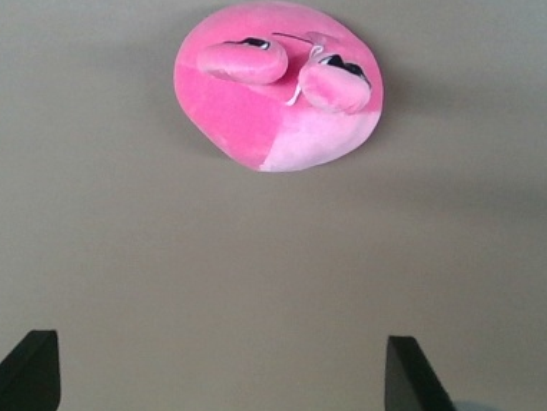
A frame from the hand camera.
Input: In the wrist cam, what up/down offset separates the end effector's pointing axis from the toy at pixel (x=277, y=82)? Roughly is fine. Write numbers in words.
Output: Ninety-eight millimetres up.
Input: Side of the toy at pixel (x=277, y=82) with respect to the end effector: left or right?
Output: Right.
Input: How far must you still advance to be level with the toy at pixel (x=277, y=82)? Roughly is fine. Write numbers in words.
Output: Two hundred fifty-four millimetres.
